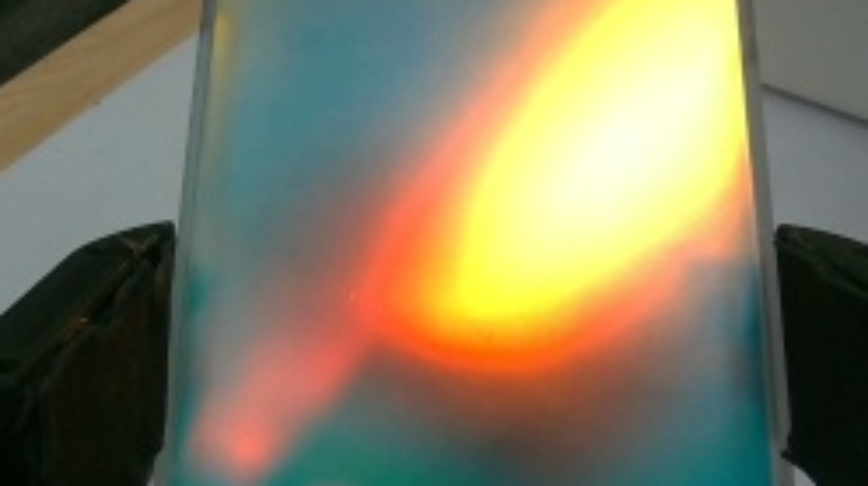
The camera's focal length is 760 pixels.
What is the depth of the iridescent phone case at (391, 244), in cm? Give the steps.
Actual span ≈ 6.4 cm
Edge pixels: (183, 244), (761, 244)
Apparent span = 761 − 183 = 578 px
Distance = focal length × actual span ÷ apparent span = 760 × 6.4 ÷ 578 = 8.4 cm
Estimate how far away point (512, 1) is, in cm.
9.0
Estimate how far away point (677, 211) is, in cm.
8.4
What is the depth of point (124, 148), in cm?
34.7
